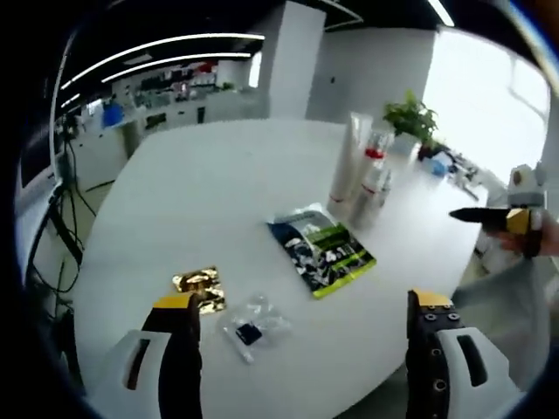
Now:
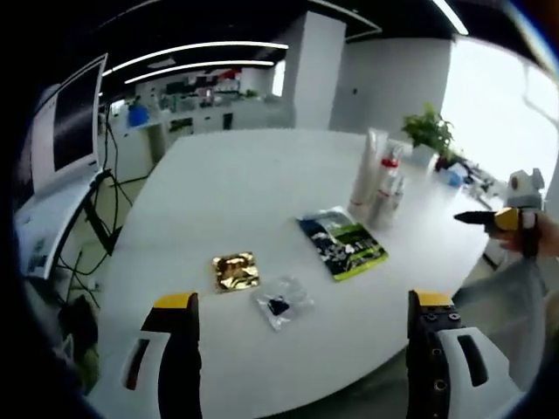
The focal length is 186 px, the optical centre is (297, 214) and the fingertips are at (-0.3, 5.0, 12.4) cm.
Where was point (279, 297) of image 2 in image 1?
[249, 323]
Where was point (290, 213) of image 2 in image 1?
[261, 216]
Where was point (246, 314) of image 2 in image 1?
[213, 345]
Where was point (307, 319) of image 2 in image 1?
[284, 347]
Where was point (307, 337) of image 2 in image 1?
[285, 368]
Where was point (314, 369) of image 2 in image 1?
[296, 403]
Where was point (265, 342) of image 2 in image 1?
[237, 378]
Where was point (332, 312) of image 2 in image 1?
[313, 337]
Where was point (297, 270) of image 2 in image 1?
[269, 286]
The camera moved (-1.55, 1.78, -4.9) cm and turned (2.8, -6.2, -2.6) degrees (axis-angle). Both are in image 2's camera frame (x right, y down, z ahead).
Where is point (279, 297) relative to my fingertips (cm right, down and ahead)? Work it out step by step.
In image 1: (249, 323)
Lens distortion: too large to triangulate
Depth by eye ~ 22.1 cm
Right of the camera ~ -2.3 cm
Down from the camera ~ 10.7 cm
From the fingertips = (right, down, depth) - fingertips = (-2.3, 10.7, 22.1) - (-0.3, 5.0, 12.4) = (-2.0, 5.7, 9.7) cm
Between the fingers? no
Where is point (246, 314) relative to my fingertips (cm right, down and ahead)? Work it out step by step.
In image 1: (213, 345)
Lens distortion: too large to triangulate
Depth by eye ~ 19.5 cm
Right of the camera ~ -6.2 cm
Down from the camera ~ 12.1 cm
From the fingertips = (right, down, depth) - fingertips = (-6.2, 12.1, 19.5) - (-0.3, 5.0, 12.4) = (-5.9, 7.1, 7.1) cm
Between the fingers? no
